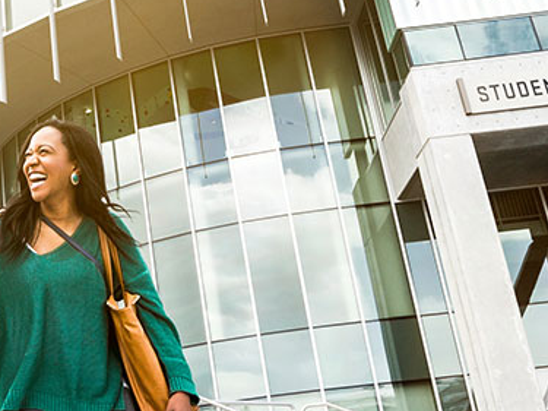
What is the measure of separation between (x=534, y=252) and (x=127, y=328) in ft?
46.5

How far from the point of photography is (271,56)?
17196 mm

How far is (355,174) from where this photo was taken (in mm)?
16172

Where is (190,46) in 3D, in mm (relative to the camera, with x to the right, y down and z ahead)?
(-1691, -3179, 17257)

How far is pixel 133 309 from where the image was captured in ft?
9.02

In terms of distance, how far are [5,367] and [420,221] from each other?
44.6 feet

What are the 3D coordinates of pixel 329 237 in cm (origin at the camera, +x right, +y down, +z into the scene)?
(97, 58, 1560)

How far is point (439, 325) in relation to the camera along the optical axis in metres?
15.0

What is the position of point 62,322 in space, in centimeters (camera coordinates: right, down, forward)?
(-66, 36, 262)

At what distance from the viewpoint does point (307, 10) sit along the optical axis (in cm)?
1681

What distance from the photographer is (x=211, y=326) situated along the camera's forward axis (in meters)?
15.3

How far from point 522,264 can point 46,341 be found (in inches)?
557

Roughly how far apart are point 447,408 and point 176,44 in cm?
860

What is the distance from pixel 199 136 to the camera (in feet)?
55.0

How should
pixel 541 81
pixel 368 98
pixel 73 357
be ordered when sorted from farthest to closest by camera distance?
pixel 368 98
pixel 541 81
pixel 73 357

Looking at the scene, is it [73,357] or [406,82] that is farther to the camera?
[406,82]

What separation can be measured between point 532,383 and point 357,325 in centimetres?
353

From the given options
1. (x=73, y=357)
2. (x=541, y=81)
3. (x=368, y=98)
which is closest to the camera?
(x=73, y=357)

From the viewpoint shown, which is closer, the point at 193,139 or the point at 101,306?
the point at 101,306

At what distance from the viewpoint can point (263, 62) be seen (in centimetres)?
1714

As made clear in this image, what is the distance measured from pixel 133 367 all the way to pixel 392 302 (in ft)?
42.1

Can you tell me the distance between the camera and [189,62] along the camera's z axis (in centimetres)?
1747

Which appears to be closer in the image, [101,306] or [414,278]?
[101,306]
